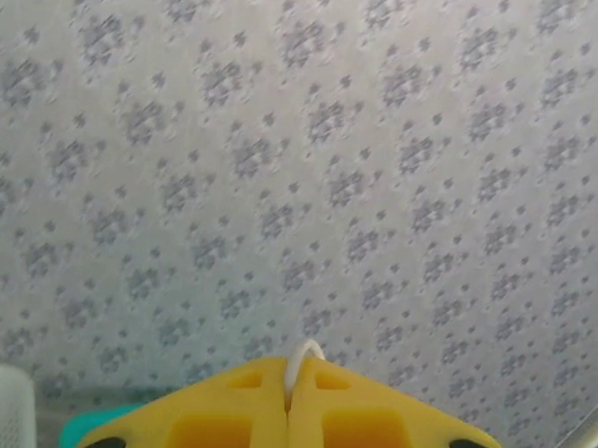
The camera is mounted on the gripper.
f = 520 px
What distance separates the point at (15, 304) from the camera? Tell me briefly.
Its depth is about 23.3 inches.
How far off is the pale patterned walls at pixel (246, 138) from whoever took this picture? Tell me briefly.
Roughly 21.0 inches.
What is the Euclidean distance between the point at (421, 25) and the pale patterned walls at pixel (246, 138)? Tell me briefly.
Approximately 8.2 inches.
The point at (455, 204) further away than the point at (434, 332)? Yes or no?
No.
Report the depth value at the point at (421, 25). Tell me briefly.
I'd estimate 19.9 inches.
